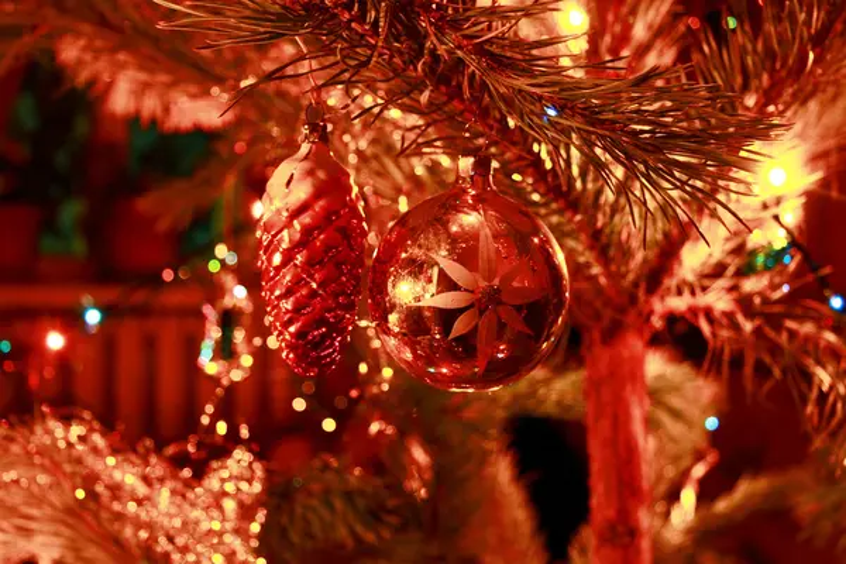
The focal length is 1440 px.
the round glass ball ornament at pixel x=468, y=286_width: 2.7 in
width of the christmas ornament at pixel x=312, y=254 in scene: 1.4 in
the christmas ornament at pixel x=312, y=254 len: 3.7 in
